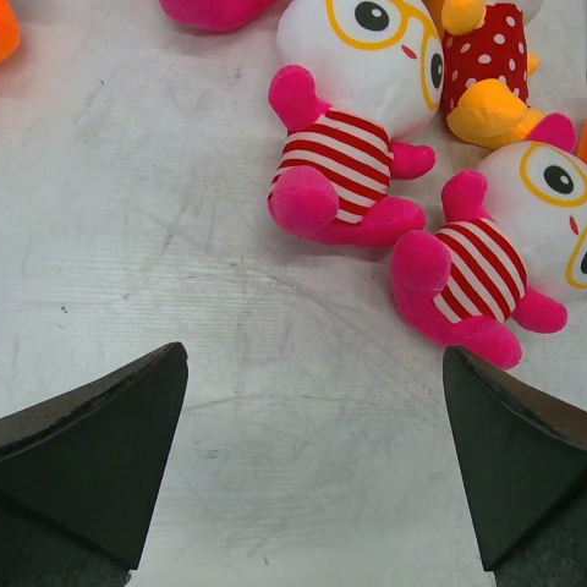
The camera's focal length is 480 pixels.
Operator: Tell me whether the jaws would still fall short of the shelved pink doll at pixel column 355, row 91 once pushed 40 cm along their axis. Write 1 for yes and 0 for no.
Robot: 0
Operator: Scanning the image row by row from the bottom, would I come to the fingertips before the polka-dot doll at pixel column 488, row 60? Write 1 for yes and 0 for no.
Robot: 1
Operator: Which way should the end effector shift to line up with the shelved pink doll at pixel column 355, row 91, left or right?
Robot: right
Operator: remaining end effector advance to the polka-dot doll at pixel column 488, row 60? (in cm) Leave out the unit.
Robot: 25.6
